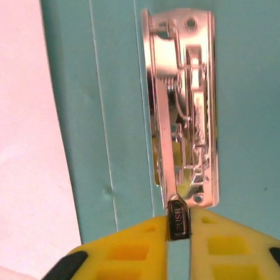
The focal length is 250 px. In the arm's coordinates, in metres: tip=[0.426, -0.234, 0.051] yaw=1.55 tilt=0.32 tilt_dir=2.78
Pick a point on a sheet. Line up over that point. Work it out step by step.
Sheet: pixel (16, 136)
Where the gripper would land: (171, 188)
Offset right in the picture ~ -0.076 m
Offset up in the picture ~ 0.029 m
Picture right, in the arm's axes = (cos(yaw), sin(yaw)) = (cos(1.55), sin(1.55)) = (0.021, 1.000)
Picture up, in the arm's axes = (-sin(yaw), cos(yaw)) = (-1.000, 0.021)
Move = offset right * picture right + offset up * picture up = -0.076 * (0.021, 1.000) + 0.029 * (-1.000, 0.021) = (-0.031, -0.075) m
New position = tip + move = (0.426, -0.234) + (-0.031, -0.075) = (0.395, -0.309) m
Distance to move = sqrt((-0.031)**2 + (-0.075)**2) = 0.081 m
Already lined up (within 0.02 m)? 0.081 >= 0.02, so no
